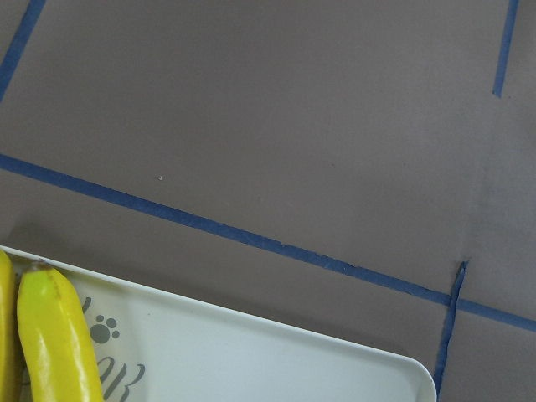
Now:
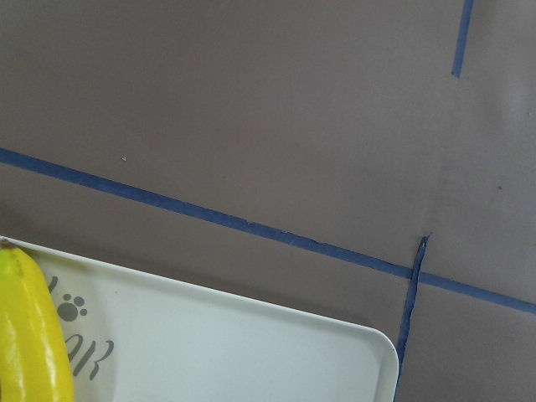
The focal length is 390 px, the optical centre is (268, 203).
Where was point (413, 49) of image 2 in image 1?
[452, 68]
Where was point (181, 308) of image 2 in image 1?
[213, 332]
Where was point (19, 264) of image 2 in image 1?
[56, 286]
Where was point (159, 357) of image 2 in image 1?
[190, 382]
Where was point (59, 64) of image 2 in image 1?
[98, 82]
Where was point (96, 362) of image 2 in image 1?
[127, 386]
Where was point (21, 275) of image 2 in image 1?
[58, 297]
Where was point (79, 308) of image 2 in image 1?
[111, 330]
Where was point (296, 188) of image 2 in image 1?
[331, 210]
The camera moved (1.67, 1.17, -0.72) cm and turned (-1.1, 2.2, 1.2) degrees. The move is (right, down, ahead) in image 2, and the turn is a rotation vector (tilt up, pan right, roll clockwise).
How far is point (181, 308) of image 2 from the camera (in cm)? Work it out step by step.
Match in image 1: (213, 332)
Lens distortion: small
Without the rotation = (213, 332) rotated by (1.1, -2.2, -1.2) degrees = (201, 326)
Shift in x = 201 - 181 = 20 px
Pixels from centre = 201 - 268 = -67 px
Depth = (focal length * move right - pixels from centre * move ahead) / shift = (390 * 1.67 - (-67) * (-0.72)) / 20 = (651.3 - 48.24) / 20 = 603.06 / 20 = 30.2 cm
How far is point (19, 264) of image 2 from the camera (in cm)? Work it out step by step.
Match in image 1: (56, 286)
Lens distortion: small
Without the rotation = (56, 286) rotated by (1.1, -2.2, -1.2) degrees = (39, 285)
Shift in y = 285 - 264 = 21 px
Pixels from centre = 285 - 203 = 82 px
Depth = (focal length * move down - pixels from centre * move ahead) / shift = (390 * 1.17 - 82 * (-0.72)) / 21 = (456.3 - (-59.04)) / 21 = 515.34 / 21 = 24.5 cm
